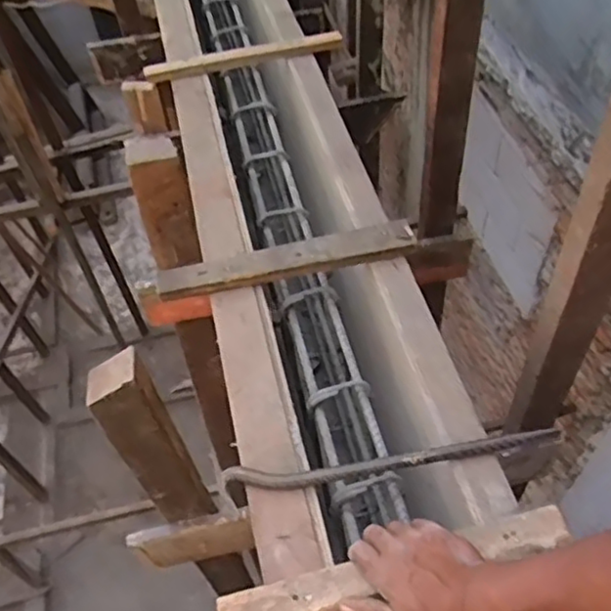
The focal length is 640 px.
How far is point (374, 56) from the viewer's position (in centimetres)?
170.2

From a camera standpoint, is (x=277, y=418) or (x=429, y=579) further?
(x=277, y=418)

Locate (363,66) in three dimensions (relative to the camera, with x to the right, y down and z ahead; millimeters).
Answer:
(157, -647, 1747)

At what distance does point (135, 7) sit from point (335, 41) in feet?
3.48

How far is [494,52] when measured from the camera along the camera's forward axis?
87.20 inches

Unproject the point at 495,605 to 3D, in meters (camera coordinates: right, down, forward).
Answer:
(0.157, 0.249, 0.525)

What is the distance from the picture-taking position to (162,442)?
2.969ft

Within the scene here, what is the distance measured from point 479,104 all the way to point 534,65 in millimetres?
464

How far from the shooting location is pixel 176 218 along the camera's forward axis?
1.33 m

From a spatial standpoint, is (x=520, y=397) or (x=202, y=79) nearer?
(x=520, y=397)

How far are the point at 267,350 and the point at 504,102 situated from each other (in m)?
1.80

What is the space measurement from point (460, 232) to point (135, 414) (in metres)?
2.31

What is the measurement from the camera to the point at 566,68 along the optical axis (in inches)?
71.41

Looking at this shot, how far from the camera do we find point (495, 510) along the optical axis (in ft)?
2.19

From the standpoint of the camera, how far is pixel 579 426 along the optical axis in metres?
2.30

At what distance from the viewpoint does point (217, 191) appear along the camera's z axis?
3.285 ft

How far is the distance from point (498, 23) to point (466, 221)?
0.91 m

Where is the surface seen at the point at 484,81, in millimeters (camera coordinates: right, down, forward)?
(667, -834, 2374)

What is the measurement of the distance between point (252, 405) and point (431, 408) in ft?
0.69

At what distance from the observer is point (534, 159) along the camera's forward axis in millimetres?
2160

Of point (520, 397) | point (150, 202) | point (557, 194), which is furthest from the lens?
point (557, 194)

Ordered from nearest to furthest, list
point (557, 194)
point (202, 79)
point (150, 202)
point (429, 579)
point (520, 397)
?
point (429, 579) → point (520, 397) → point (202, 79) → point (150, 202) → point (557, 194)

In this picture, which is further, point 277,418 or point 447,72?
point 447,72
